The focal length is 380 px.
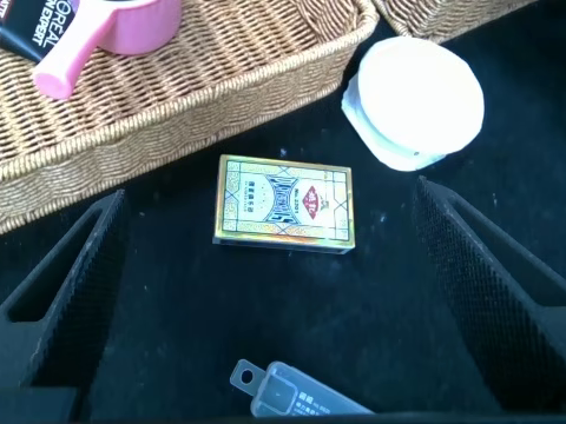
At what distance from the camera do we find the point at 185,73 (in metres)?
0.30

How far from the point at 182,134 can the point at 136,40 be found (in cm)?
8.6

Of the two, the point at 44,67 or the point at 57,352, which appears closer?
the point at 57,352

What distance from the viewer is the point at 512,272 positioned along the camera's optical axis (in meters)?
0.09

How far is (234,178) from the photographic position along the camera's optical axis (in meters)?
0.26

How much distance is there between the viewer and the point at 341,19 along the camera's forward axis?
0.973ft

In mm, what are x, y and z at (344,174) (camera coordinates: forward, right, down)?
(282, 44, -27)

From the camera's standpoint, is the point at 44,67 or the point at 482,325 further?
the point at 44,67

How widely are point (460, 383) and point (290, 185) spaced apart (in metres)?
0.17

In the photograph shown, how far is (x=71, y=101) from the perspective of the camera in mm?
267

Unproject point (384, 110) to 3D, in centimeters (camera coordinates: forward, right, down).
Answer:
(28.8, 7.4, -7.5)

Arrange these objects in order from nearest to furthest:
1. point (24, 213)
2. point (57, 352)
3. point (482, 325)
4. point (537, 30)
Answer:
point (57, 352), point (482, 325), point (24, 213), point (537, 30)

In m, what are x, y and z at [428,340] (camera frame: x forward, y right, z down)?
(0.271, 0.098, 0.088)

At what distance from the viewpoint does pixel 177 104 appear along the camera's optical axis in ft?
0.71

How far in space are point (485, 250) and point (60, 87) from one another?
0.22 metres

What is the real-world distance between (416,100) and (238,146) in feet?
0.45

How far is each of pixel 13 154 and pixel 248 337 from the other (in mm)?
205

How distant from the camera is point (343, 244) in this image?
0.867ft

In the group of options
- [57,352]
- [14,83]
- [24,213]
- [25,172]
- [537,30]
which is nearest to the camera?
[57,352]

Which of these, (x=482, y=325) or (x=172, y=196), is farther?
(x=172, y=196)

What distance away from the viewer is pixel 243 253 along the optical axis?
265 millimetres

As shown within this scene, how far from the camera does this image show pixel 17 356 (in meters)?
0.06

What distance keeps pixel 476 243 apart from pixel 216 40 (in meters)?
0.28
